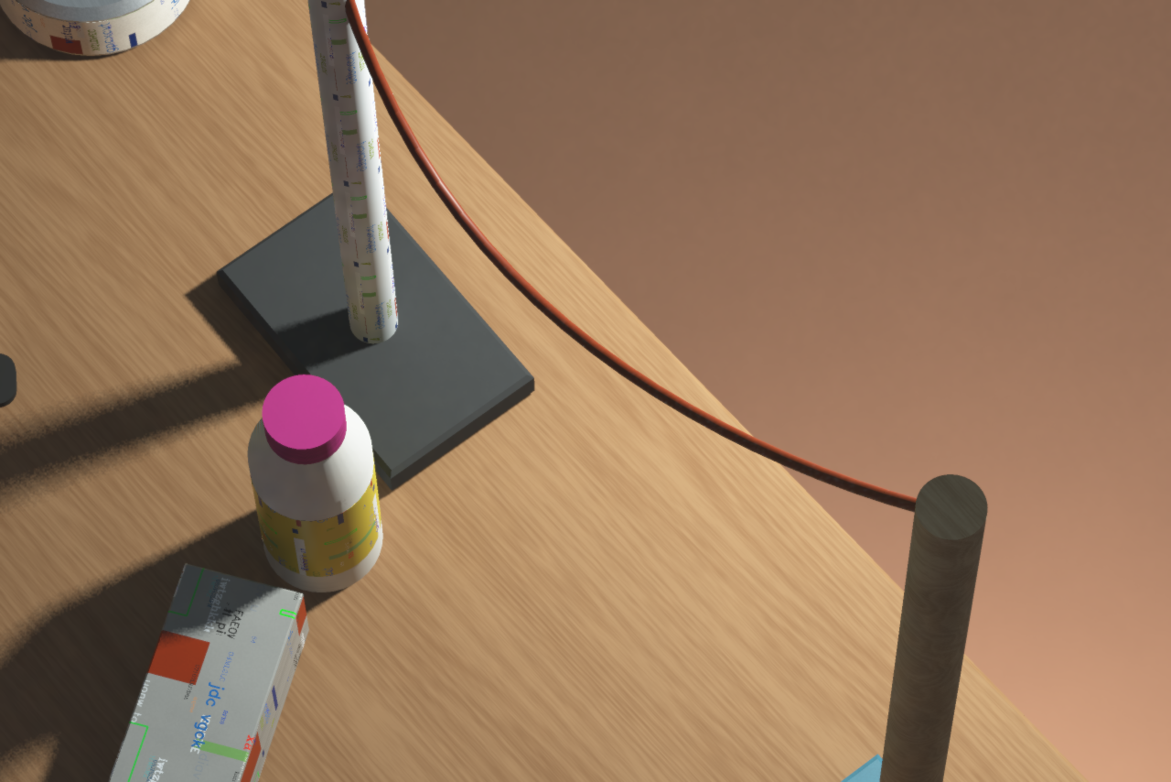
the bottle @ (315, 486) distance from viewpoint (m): 1.6
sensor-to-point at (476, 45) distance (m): 2.5
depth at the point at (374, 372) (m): 1.7
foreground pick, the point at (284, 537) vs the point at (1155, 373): point at (284, 537)
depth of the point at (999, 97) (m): 2.5
